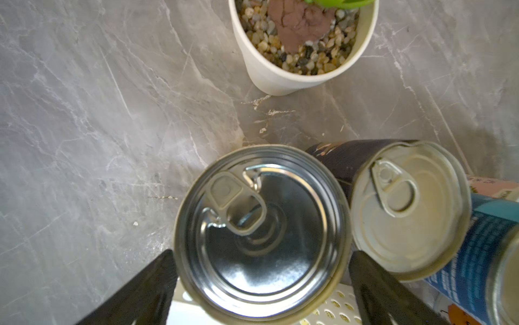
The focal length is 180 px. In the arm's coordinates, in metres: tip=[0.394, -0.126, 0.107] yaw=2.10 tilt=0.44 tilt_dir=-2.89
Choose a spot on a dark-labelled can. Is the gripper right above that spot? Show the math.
Dark-labelled can: at (262, 245)
Where the gripper would land: (260, 260)
Gap right in the picture ≈ 0.000 m
Gap up in the picture ≈ 0.009 m
Picture right, in the arm's axes = (cos(yaw), sin(yaw)) = (cos(2.10), sin(2.10)) = (-0.505, 0.863)
Picture up, in the arm's axes = (-sin(yaw), cos(yaw)) = (-0.863, -0.505)
Move = gap right · picture right + gap up · picture up = 0.000 · (-0.505, 0.863) + 0.009 · (-0.863, -0.505) = (-0.008, -0.005) m
Goal = tip + move = (0.394, -0.126) + (-0.008, -0.005) = (0.386, -0.131) m
Distance to move = √((-0.008)² + (-0.005)²) = 0.009 m
Lined up (within 0.02 m)? 0.009 < 0.02, so yes
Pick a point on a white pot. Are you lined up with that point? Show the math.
White pot: at (276, 81)
Where the gripper would land: (260, 260)
Gap right in the picture ≈ 0.015 m
Gap up in the picture ≈ 0.097 m
Picture right, in the arm's axes = (cos(yaw), sin(yaw)) = (cos(2.10), sin(2.10)) = (-0.505, 0.863)
Picture up, in the arm's axes = (-sin(yaw), cos(yaw)) = (-0.863, -0.505)
Move = gap right · picture right + gap up · picture up = 0.015 · (-0.505, 0.863) + 0.097 · (-0.863, -0.505) = (-0.091, -0.036) m
Goal = tip + move = (0.394, -0.126) + (-0.091, -0.036) = (0.303, -0.162) m
Distance to move = √((-0.091)² + (-0.036)²) = 0.098 m
Lined up (within 0.02 m)? 0.098 ≥ 0.02, so no
